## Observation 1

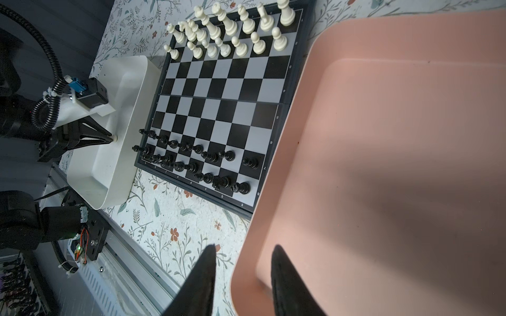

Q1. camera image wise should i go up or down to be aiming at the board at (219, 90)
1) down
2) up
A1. 2

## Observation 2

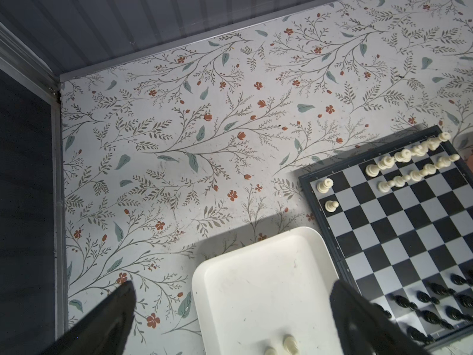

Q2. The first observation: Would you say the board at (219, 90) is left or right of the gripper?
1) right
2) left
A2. 2

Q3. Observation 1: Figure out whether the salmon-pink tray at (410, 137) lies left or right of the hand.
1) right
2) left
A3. 1

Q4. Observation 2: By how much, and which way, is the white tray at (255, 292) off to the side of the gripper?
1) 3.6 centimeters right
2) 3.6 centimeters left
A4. 1

